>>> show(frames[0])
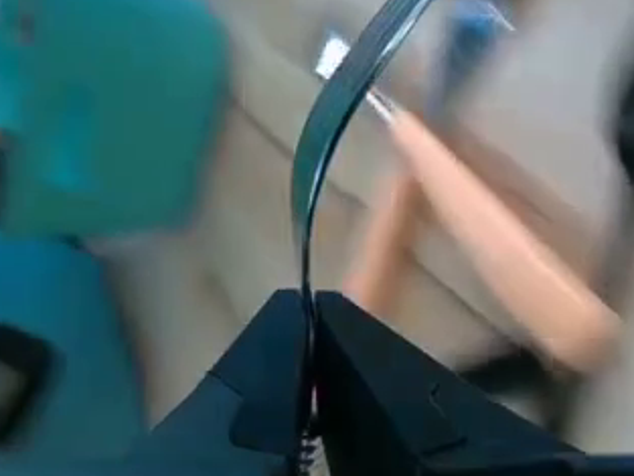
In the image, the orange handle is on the right.
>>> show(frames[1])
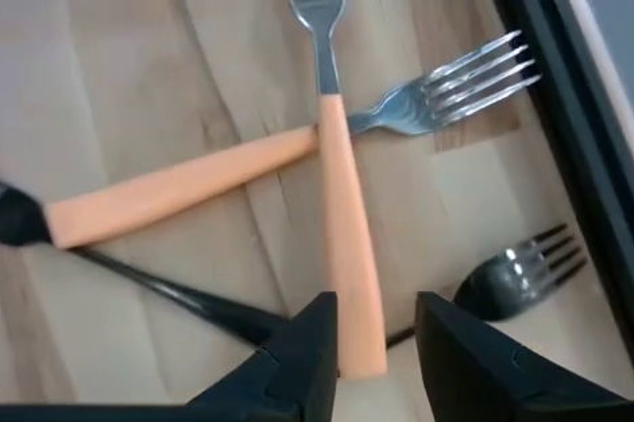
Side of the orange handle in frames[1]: left.
